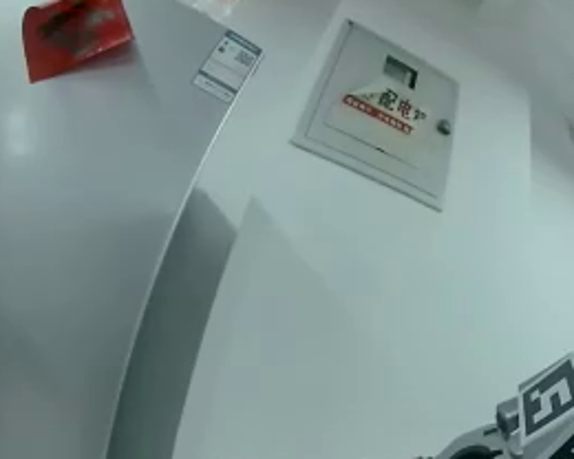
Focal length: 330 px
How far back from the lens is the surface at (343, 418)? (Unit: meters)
approximately 0.69 meters
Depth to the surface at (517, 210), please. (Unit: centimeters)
approximately 102 centimeters
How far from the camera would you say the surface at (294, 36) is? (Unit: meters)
approximately 1.31 meters
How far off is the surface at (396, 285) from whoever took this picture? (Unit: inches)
approximately 32 inches
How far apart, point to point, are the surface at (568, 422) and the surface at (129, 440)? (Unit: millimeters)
approximately 815 millimeters
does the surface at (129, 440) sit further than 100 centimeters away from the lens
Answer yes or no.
no
